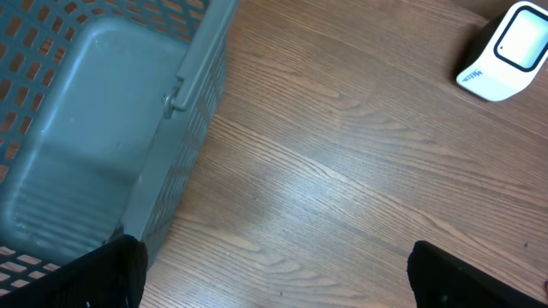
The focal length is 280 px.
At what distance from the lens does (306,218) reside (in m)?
0.45

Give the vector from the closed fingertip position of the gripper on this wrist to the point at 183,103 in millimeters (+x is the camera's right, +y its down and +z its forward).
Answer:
(-64, -70, 100)

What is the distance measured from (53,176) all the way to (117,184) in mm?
95

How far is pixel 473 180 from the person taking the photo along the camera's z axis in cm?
47.3

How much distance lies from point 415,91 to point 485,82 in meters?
0.10

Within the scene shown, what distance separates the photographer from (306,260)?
441 millimetres

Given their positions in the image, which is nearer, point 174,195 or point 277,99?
point 174,195

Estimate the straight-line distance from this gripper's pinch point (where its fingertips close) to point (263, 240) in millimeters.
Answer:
359

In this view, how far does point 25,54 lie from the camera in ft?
1.17

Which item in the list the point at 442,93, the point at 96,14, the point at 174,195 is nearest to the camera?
the point at 174,195

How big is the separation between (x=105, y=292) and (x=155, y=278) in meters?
0.40

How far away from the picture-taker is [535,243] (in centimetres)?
47.0

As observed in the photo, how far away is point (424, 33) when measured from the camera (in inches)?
19.42

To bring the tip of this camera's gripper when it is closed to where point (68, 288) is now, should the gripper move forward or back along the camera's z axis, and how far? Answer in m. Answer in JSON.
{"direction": "back", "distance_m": 0.031}

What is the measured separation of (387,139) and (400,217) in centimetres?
13.1

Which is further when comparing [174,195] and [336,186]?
[336,186]

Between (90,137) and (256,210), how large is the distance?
28.1 centimetres

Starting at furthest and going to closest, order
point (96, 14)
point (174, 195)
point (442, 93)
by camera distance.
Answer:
point (442, 93), point (96, 14), point (174, 195)

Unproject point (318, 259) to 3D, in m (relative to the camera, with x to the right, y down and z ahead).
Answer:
(0.069, 0.167, 0.442)

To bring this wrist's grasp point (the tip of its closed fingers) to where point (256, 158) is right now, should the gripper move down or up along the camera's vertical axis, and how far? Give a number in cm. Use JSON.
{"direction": "up", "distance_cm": 2.8}

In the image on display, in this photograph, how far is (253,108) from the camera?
45.8cm

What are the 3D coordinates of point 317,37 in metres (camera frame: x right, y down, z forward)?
(0.072, -0.203, 0.478)

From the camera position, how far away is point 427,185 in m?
0.47

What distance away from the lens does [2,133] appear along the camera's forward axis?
367 mm

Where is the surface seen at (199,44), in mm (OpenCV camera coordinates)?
(-54, -79, 199)

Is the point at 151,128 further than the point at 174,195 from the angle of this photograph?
Yes

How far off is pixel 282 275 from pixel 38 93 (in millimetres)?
454
